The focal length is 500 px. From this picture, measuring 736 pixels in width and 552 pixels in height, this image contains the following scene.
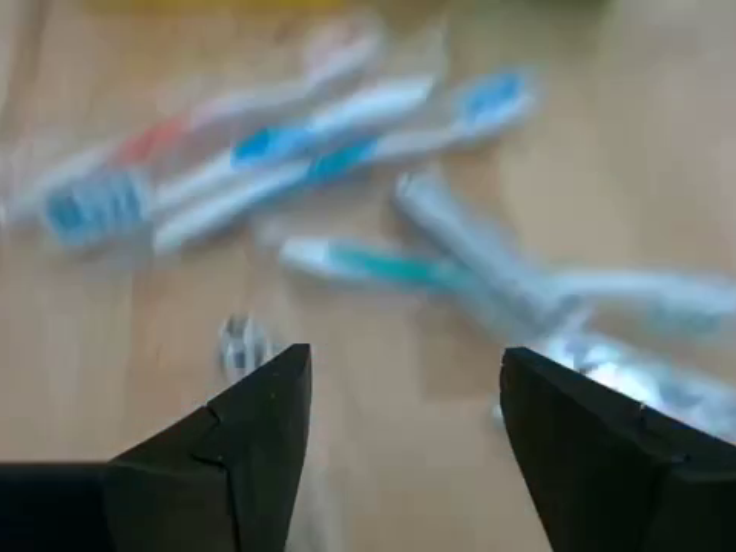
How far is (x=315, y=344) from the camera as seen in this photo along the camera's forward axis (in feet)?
0.542

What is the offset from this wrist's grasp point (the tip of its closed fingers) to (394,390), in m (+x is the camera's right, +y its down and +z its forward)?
(0.001, 0.018, 0.052)

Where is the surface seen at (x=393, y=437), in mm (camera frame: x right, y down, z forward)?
(8, 51, 155)

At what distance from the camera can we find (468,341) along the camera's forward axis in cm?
17.3

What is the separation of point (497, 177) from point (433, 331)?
0.077 m

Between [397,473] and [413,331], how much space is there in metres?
0.047

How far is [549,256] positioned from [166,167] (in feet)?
0.499

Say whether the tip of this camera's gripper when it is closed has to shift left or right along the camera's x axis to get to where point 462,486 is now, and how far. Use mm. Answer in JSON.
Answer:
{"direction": "right", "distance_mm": 21}

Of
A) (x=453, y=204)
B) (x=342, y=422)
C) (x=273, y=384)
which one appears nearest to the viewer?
(x=273, y=384)

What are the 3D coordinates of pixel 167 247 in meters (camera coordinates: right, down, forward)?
(-0.069, -0.010, 0.169)

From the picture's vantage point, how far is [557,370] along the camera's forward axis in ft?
0.293

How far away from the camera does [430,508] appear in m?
0.147

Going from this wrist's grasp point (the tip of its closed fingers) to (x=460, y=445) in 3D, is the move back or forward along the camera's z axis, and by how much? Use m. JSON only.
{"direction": "forward", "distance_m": 0.047}

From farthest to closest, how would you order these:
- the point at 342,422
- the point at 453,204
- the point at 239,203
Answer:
the point at 453,204 > the point at 239,203 > the point at 342,422

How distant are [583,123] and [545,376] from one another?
17.9 centimetres

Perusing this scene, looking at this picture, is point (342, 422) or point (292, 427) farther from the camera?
point (342, 422)

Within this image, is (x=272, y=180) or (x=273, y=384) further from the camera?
(x=272, y=180)

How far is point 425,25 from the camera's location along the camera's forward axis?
0.244 metres

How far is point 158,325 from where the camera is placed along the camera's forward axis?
0.528ft

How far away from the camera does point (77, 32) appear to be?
0.214 meters

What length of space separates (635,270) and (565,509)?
0.467 feet

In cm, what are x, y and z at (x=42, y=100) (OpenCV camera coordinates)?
(-13.3, -7.2, 19.6)

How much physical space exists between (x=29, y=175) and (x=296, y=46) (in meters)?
0.125

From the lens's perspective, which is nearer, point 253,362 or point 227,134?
point 253,362

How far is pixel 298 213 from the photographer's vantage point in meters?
0.187

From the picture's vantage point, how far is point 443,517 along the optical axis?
146 millimetres

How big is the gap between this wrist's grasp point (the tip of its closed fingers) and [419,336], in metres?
0.063
